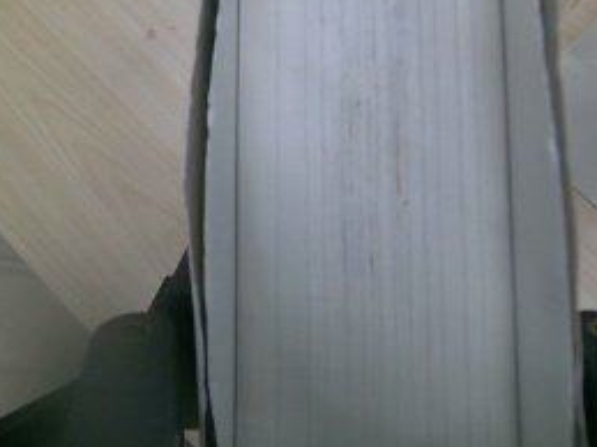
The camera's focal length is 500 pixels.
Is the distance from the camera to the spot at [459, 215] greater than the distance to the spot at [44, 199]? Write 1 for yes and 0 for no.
0

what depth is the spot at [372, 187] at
~2.6 inches.

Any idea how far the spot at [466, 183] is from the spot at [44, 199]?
~11.5 inches.

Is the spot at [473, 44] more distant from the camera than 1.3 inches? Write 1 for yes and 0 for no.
1

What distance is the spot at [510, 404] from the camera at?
~2.5 inches.

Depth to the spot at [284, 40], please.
~2.7 inches.

